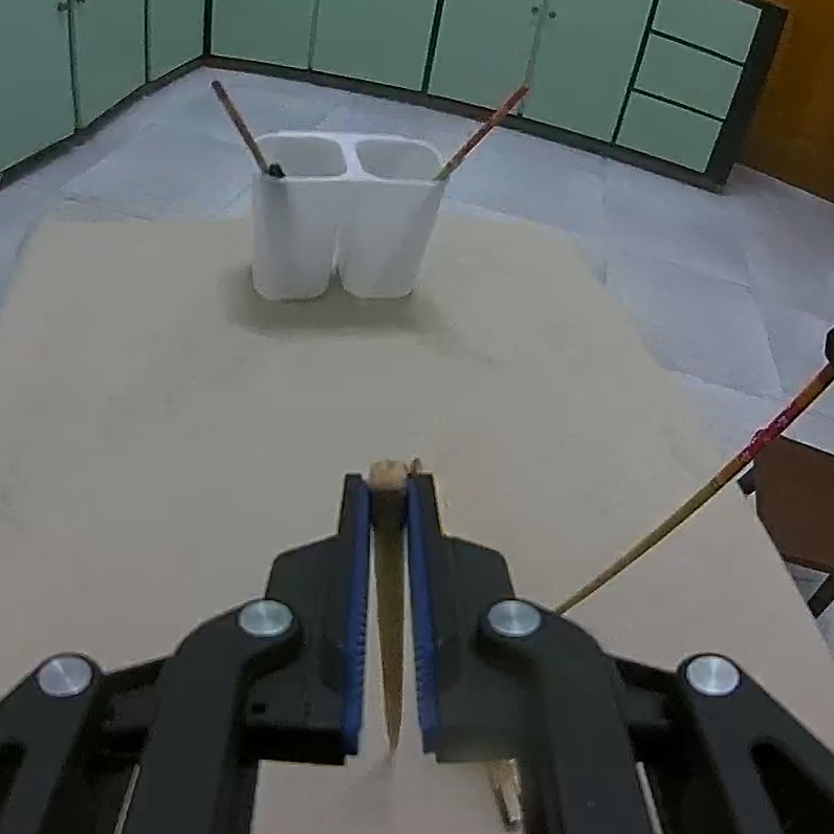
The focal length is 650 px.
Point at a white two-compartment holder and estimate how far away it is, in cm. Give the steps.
Location: (356, 203)
Opposite edges: (253, 215), (436, 215)
Size in the image = 436 - 253 = 183 px
Real size ≈ 14.3 cm
Distance from the camera = focal length × real size / size in the image = 650 × 14.3 / 183 = 50.8 cm
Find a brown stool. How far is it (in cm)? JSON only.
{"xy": [810, 497], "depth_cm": 81.0}
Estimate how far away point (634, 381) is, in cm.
52.6
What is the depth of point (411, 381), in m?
0.487
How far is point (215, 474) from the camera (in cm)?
39.8
